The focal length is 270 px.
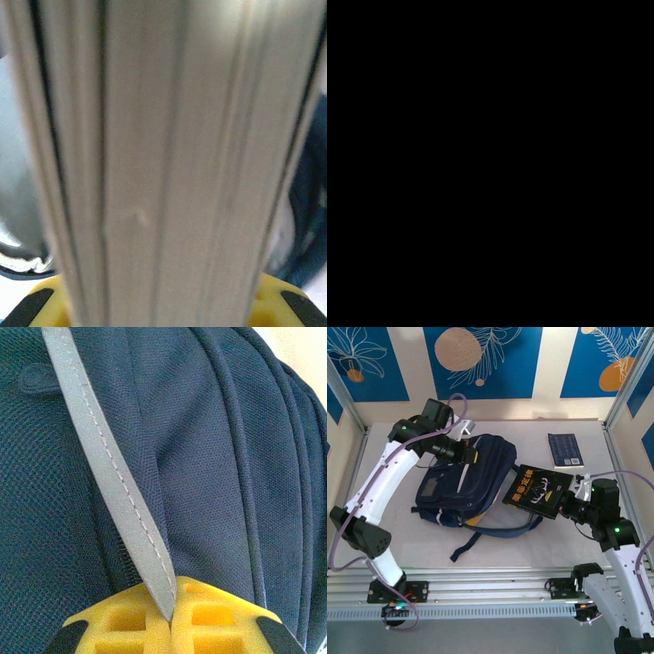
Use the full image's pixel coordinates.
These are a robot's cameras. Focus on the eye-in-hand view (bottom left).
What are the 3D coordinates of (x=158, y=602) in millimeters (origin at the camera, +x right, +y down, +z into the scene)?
(-1, 28, 68)

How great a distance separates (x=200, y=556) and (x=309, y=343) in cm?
68.8

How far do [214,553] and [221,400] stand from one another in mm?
62

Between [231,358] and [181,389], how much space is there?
0.037m

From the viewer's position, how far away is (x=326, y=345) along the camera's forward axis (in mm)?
573

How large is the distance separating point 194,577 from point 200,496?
30mm

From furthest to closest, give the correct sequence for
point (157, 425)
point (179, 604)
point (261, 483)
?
1. point (261, 483)
2. point (157, 425)
3. point (179, 604)

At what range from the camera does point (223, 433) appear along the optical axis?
0.108 m

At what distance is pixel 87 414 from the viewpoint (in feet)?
0.226

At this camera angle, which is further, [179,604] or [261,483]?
[261,483]

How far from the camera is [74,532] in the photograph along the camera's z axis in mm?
84

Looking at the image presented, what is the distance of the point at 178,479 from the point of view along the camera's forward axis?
9.9 centimetres

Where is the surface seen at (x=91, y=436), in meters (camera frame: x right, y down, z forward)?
(-0.018, -0.014, 0.068)

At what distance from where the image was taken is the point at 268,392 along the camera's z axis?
0.393ft

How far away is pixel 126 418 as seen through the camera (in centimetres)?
8.2

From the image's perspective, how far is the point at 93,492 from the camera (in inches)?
3.21

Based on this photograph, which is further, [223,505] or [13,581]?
[223,505]

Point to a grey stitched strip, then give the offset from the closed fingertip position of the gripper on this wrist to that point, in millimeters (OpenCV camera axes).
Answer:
[113,477], offset (-16, -38, -26)
